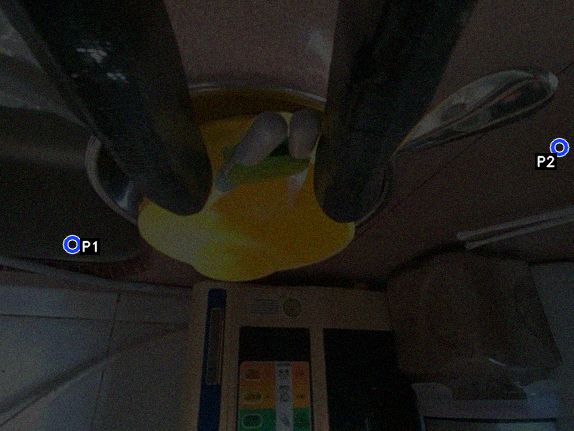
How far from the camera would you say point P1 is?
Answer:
Approx. 41.5 cm.
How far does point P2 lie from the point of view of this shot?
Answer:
Approx. 21.8 cm.
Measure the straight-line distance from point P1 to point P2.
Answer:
Approx. 46.5 cm.
